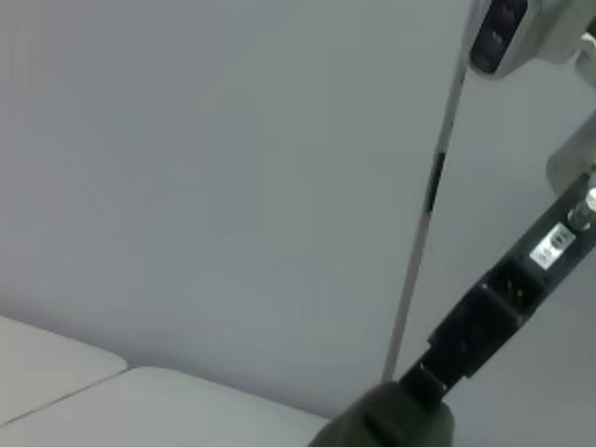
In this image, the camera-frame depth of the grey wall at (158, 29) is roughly 841 mm.
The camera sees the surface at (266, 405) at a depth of 831 mm.
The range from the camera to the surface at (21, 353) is 819 mm.
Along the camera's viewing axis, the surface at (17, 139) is 882 mm out.
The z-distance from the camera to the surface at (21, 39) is 871 mm.
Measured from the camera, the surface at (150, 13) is 841 mm away.
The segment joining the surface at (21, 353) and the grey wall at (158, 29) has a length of 239 mm.
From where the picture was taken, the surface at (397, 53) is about 795 mm away.
